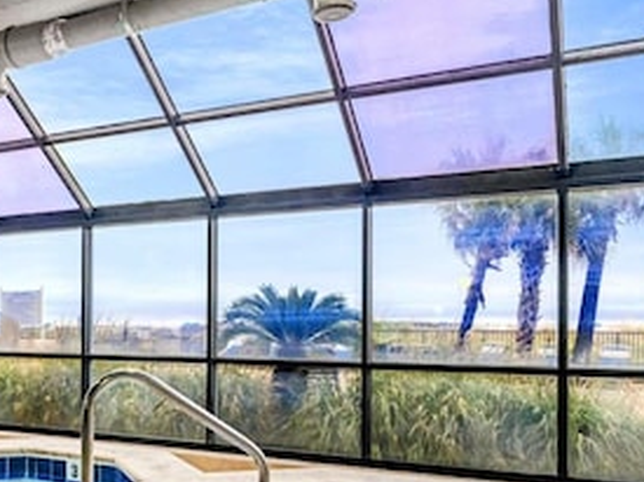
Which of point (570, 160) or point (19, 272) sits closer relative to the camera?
point (570, 160)

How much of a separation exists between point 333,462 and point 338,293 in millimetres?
1297

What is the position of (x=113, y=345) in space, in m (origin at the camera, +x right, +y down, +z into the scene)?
(-1.90, 0.95, 6.43)

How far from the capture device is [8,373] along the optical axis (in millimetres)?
6759

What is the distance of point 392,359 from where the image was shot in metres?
5.60

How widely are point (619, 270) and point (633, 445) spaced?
1.11 meters

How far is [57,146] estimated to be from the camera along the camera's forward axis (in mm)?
6042

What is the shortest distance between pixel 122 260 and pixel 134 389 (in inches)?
47.1

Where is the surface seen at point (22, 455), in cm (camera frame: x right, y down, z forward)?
(-245, 176, 553)

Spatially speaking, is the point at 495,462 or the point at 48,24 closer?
the point at 48,24

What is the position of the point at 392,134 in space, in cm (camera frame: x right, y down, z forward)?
(44, -72, 546)

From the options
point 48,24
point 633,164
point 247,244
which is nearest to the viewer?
point 48,24

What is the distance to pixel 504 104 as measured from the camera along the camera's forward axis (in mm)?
5184

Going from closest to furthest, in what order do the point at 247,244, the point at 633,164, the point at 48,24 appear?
the point at 48,24, the point at 633,164, the point at 247,244

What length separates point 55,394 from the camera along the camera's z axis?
21.5 ft

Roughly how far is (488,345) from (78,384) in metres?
3.59

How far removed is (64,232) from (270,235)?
2139mm

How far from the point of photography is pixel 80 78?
549 centimetres

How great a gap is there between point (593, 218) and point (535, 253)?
399 millimetres

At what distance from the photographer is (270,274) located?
6.07 meters

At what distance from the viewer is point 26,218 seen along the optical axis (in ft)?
22.5

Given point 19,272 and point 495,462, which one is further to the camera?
point 19,272

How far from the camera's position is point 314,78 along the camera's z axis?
17.2ft
